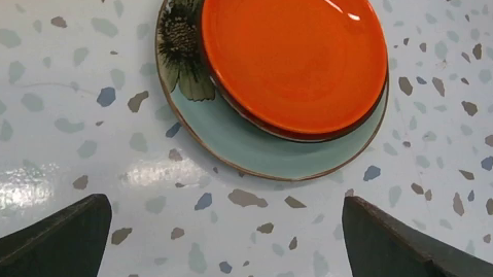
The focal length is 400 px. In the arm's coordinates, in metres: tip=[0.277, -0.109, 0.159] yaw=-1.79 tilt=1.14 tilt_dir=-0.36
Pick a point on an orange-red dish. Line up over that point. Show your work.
Orange-red dish: at (294, 40)
Going straight down, the gripper lands at: (174, 227)
Error right in the picture ~ 0.083 m
Error up in the picture ~ 0.143 m
Picture right, in the arm's axes = (cos(yaw), sin(yaw)) = (cos(-1.79), sin(-1.79)) = (-0.217, -0.976)
Picture up, in the arm's axes = (-sin(yaw), cos(yaw)) = (0.976, -0.217)
Move = error right * picture right + error up * picture up = 0.083 * (-0.217, -0.976) + 0.143 * (0.976, -0.217) = (0.122, -0.112) m
Goal = tip + move = (0.277, -0.109) + (0.122, -0.112) = (0.399, -0.221) m
Length of the move = sqrt(0.122**2 + (-0.112)**2) = 0.166 m
Lined up before moving (within 0.02 m)? 0.166 >= 0.02, so no
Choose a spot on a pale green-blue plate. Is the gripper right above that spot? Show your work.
Pale green-blue plate: at (220, 130)
Going straight down, the gripper lands at: (174, 227)
Error right in the picture ~ 0.028 m
Error up in the picture ~ 0.069 m
Picture right, in the arm's axes = (cos(yaw), sin(yaw)) = (cos(-1.79), sin(-1.79)) = (-0.217, -0.976)
Picture up, in the arm's axes = (-sin(yaw), cos(yaw)) = (0.976, -0.217)
Move = error right * picture right + error up * picture up = 0.028 * (-0.217, -0.976) + 0.069 * (0.976, -0.217) = (0.061, -0.042) m
Goal = tip + move = (0.277, -0.109) + (0.061, -0.042) = (0.338, -0.151) m
Length of the move = sqrt(0.061**2 + (-0.042)**2) = 0.074 m
Lined up (within 0.02 m)? 0.074 >= 0.02, so no
